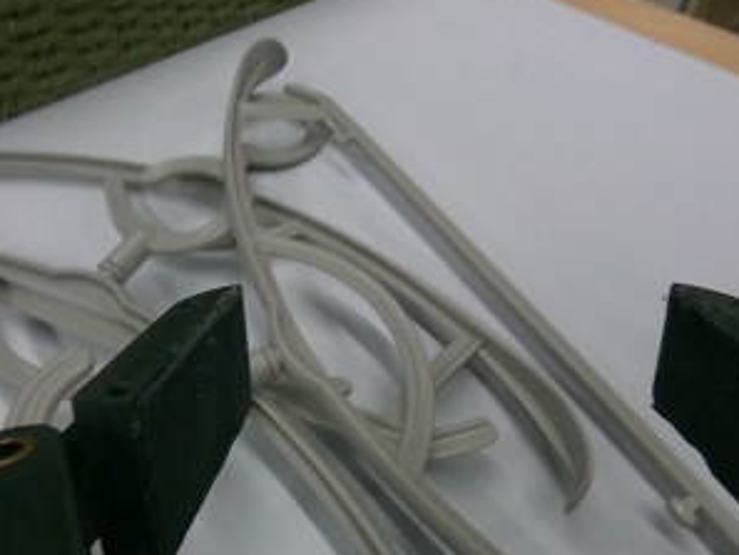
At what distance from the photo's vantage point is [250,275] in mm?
248

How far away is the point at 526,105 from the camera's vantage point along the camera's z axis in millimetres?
333

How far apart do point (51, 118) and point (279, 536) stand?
0.994 feet

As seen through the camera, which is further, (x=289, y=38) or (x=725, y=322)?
(x=289, y=38)

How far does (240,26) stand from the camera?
0.409 m

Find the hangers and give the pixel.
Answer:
(376,307)

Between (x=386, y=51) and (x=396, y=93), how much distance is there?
5.2 cm

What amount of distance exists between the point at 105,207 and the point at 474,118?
0.705 feet

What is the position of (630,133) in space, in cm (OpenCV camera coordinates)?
(15.5, -8.6, 31.1)

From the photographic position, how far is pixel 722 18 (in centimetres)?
140.0

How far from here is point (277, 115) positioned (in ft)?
1.092

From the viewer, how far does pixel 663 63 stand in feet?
1.163

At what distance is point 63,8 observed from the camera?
0.336 metres

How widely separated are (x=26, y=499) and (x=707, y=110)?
1.248 feet

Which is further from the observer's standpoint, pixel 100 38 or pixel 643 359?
pixel 100 38

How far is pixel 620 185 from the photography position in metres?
0.284

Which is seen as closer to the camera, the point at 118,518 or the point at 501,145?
the point at 118,518

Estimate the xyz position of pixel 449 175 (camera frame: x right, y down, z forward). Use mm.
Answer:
(44, -56, 297)
